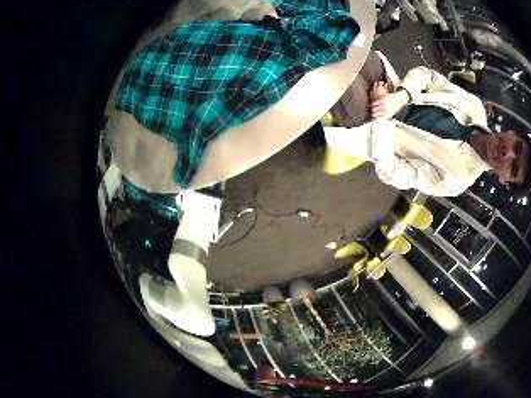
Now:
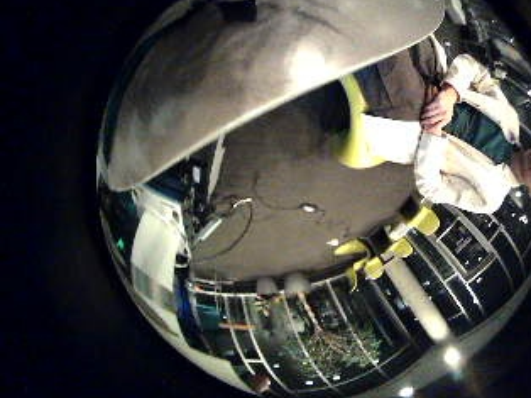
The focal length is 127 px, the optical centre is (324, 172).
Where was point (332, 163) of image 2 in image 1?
[321, 171]
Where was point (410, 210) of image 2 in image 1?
[402, 209]
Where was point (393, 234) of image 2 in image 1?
[390, 233]
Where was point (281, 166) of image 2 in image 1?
[277, 178]
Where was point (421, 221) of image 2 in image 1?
[415, 217]
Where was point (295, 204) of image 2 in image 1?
[291, 210]
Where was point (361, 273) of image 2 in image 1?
[364, 275]
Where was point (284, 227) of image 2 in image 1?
[284, 233]
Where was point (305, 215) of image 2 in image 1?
[302, 221]
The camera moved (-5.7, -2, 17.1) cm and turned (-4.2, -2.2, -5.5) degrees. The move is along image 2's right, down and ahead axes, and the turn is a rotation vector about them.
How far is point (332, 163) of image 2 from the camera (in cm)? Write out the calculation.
Same point in image 1: (321, 171)
Lens distortion: small
Without the rotation = (321, 171) rotated by (4.2, 2.2, 5.5) degrees = (326, 162)
Disparity in x = 326 - 332 = -6 px, too small to triangulate
Estimated depth ≈ 106.8 cm
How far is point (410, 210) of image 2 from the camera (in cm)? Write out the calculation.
Same point in image 1: (402, 209)
Lens distortion: too large to triangulate
Estimated depth ≈ 210.7 cm
